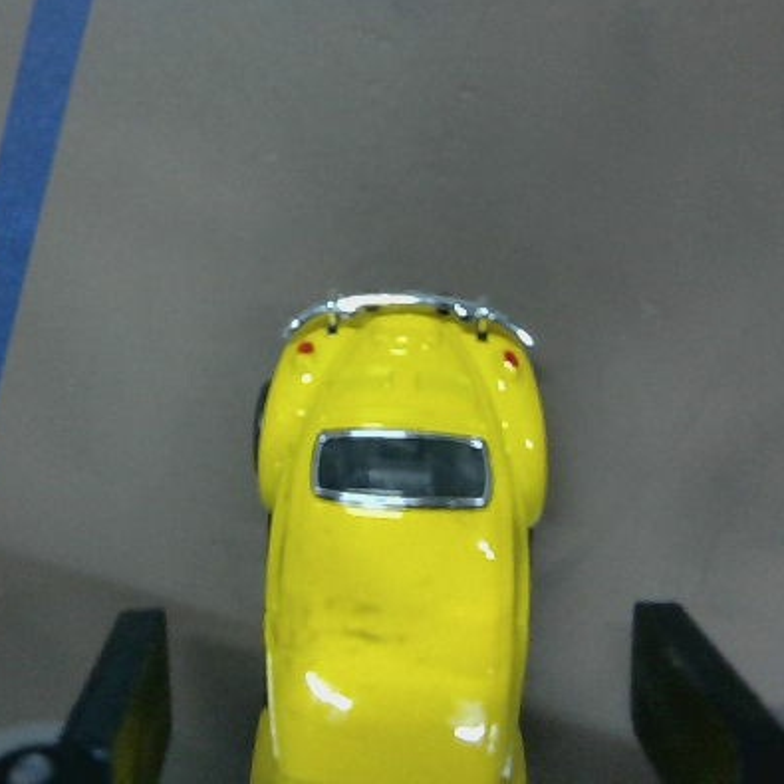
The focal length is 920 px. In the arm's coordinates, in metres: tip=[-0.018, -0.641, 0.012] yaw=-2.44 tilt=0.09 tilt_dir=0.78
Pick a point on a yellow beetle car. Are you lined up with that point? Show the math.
Yellow beetle car: at (399, 417)
Where the gripper would land: (397, 646)
Offset right in the picture ≈ 0.001 m
Offset up in the picture ≈ 0.044 m
Picture right, in the arm's axes = (cos(yaw), sin(yaw)) = (cos(-2.44), sin(-2.44)) = (-0.764, -0.645)
Picture up, in the arm's axes = (-sin(yaw), cos(yaw)) = (0.645, -0.764)
Move = offset right · picture right + offset up · picture up = 0.001 · (-0.764, -0.645) + 0.044 · (0.645, -0.764) = (0.028, -0.034) m
Goal = tip + move = (-0.018, -0.641) + (0.028, -0.034) = (0.010, -0.675) m
Distance to move = √(0.028² + (-0.034)²) = 0.044 m
Lined up (within 0.02 m)? 0.044 ≥ 0.02, so no
